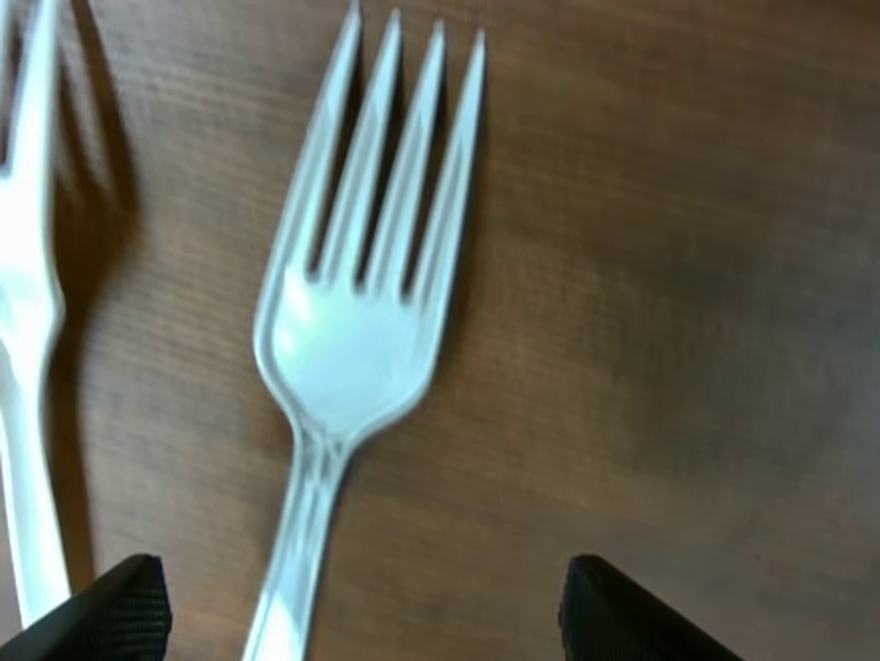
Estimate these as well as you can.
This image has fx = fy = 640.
Query: Estimate the sideways and vertical offset of the white fork at column 345, row 329 from the gripper's line of sight.
1) 0.3 cm left, 3.3 cm up 2) 0.3 cm left, 3.3 cm down
Result: 1
Query: Work out how far the white fork at column 345, row 329 is from the camera's viewpoint.
1) 33.0 cm 2) 60.8 cm 3) 17.9 cm 4) 9.8 cm
Result: 4
